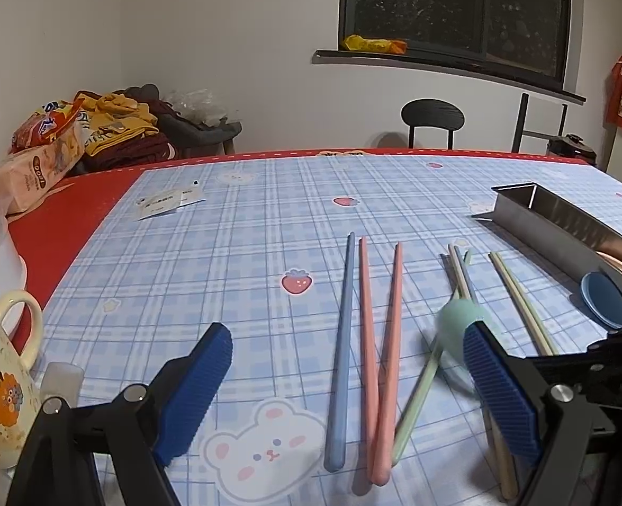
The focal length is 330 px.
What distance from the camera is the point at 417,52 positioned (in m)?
1.174

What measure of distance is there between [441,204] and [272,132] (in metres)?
0.981

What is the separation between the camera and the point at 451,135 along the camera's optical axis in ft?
3.616

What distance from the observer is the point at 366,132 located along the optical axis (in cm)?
126.5

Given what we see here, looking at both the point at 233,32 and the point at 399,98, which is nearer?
the point at 233,32

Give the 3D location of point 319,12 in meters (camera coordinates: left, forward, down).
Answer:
(-0.005, 0.980, -0.894)

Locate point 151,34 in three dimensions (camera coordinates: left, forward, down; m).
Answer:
(0.629, 0.914, -0.799)

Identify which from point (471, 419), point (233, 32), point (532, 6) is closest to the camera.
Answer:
point (471, 419)

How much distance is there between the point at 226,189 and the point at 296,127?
895 millimetres

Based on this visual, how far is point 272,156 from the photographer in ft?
1.754

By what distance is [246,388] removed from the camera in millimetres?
178

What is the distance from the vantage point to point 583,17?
0.958 meters

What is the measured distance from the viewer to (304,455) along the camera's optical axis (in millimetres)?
143

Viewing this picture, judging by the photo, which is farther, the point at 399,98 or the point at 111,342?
the point at 399,98

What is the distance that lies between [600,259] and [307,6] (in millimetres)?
1228

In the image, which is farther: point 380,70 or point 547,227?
point 380,70

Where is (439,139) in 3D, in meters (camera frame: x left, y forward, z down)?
(-0.544, 1.262, -0.490)

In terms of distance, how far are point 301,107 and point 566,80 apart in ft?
5.173

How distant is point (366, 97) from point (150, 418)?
1323 millimetres

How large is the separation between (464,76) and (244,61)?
932 mm

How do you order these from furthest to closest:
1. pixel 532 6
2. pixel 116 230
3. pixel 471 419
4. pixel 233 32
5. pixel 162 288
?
1. pixel 532 6
2. pixel 233 32
3. pixel 116 230
4. pixel 162 288
5. pixel 471 419

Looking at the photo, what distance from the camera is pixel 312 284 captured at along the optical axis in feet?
0.846

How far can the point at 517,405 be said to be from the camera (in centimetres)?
6.5
